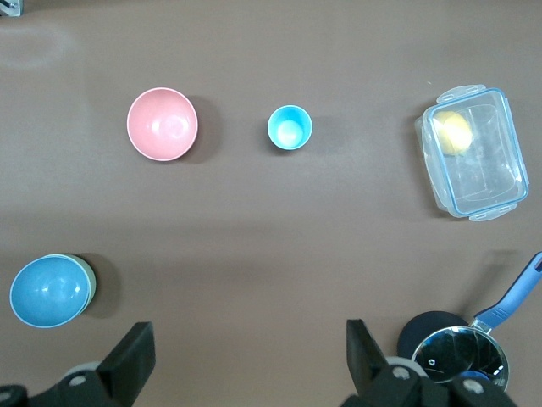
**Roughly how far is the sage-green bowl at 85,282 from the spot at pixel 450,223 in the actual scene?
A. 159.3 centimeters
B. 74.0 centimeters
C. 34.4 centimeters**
B. 74.0 centimeters

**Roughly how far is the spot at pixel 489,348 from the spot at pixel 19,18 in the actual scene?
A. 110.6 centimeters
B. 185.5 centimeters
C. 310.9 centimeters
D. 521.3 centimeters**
A. 110.6 centimeters

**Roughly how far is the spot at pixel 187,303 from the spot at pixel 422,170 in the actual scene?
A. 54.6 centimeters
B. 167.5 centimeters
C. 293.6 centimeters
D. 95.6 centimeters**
A. 54.6 centimeters

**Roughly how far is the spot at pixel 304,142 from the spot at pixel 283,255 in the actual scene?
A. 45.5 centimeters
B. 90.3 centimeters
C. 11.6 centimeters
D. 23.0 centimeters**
D. 23.0 centimeters

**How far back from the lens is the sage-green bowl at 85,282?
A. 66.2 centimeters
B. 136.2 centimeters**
A. 66.2 centimeters

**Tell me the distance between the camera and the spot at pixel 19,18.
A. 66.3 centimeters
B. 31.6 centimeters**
A. 66.3 centimeters

